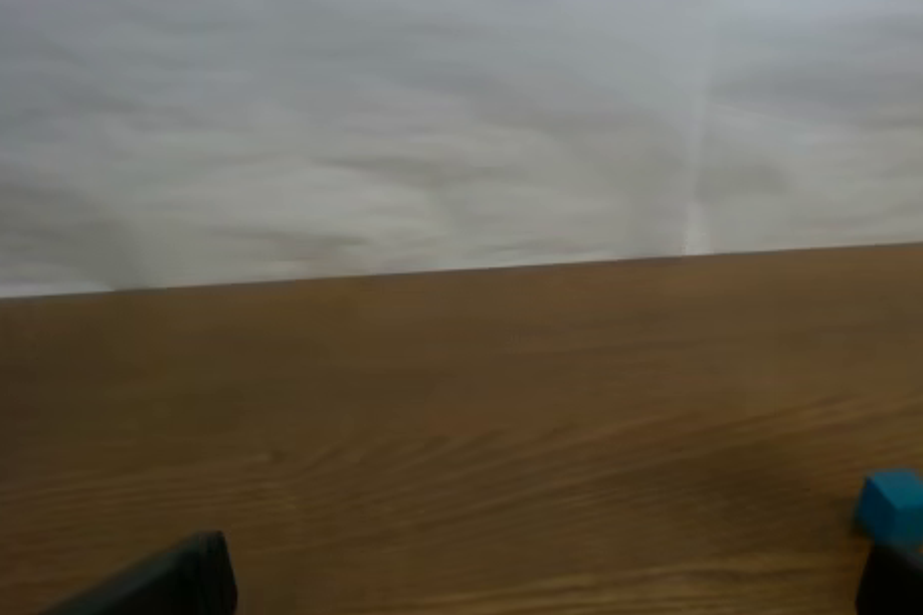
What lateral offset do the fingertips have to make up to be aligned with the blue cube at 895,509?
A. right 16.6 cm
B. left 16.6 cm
A.
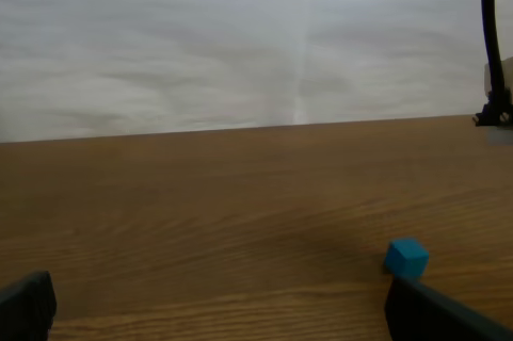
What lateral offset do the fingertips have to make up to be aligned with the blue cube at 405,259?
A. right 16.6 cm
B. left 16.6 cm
A.
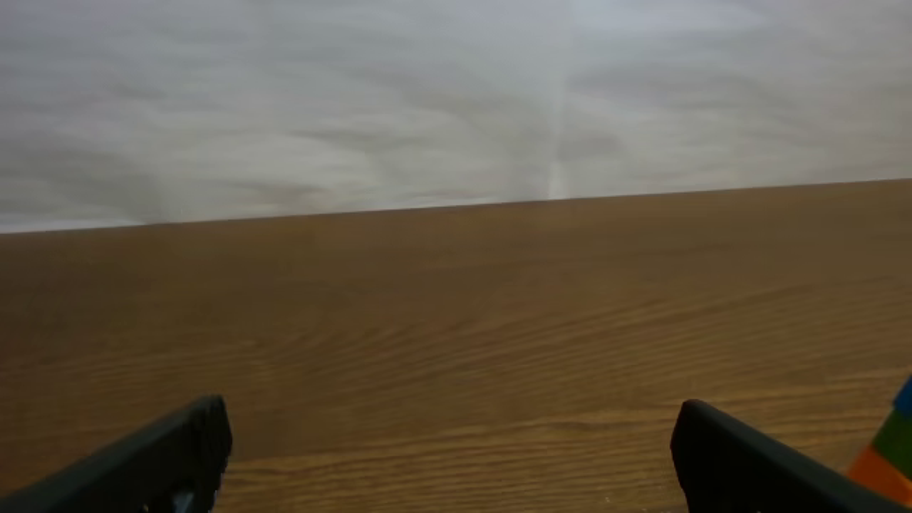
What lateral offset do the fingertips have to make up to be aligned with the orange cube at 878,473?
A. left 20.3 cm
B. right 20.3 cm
B.
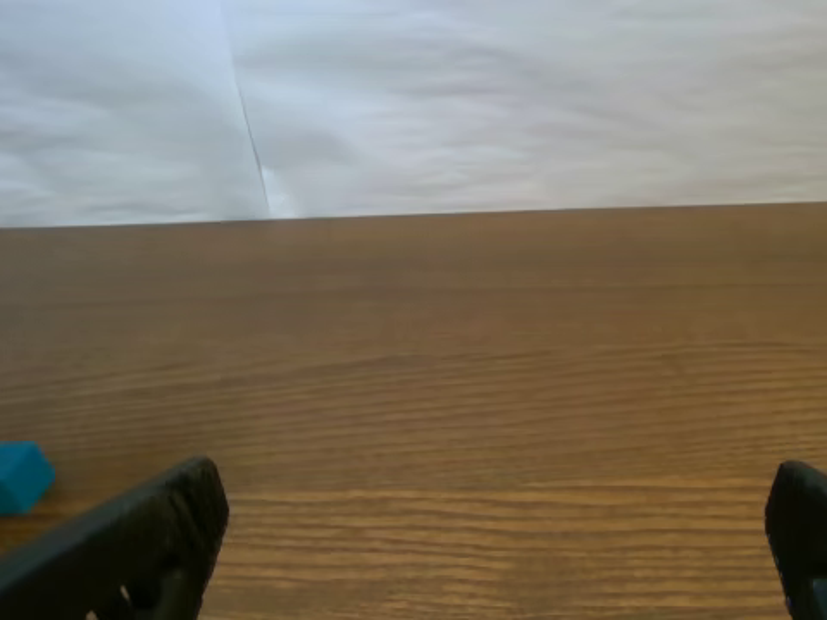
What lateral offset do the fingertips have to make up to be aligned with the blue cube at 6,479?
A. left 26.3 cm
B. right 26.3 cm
A.
